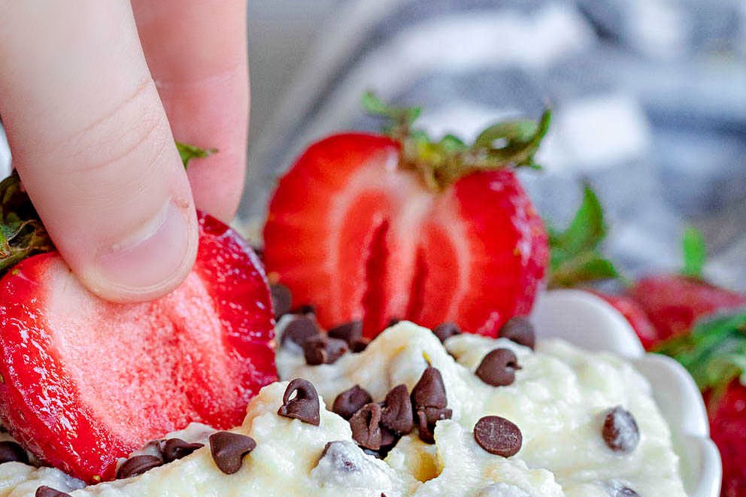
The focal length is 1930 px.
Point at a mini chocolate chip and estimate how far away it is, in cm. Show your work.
Position in the image: (429, 403)
Edge pixels: (428, 443), (432, 366)
Apparent span = sqrt((432 - 428)^2 + (443 - 366)^2) = 77 px
Actual span: about 1.0 cm
Depth = focal length * actual span / apparent span = 1930 * 1.0 / 77 = 25.1 cm
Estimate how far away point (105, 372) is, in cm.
26.3
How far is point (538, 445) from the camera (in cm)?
27.0
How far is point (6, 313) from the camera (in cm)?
25.2
